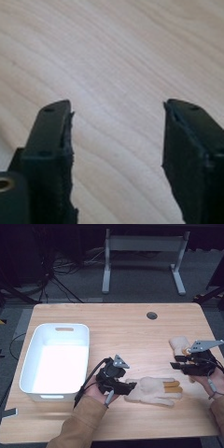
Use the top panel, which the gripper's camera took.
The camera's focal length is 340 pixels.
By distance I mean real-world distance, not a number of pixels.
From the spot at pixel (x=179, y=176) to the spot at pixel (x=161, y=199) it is 3.9 inches.
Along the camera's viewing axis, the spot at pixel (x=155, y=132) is 7.9 inches out.
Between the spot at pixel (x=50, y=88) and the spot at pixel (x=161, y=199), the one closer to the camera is the spot at pixel (x=161, y=199).
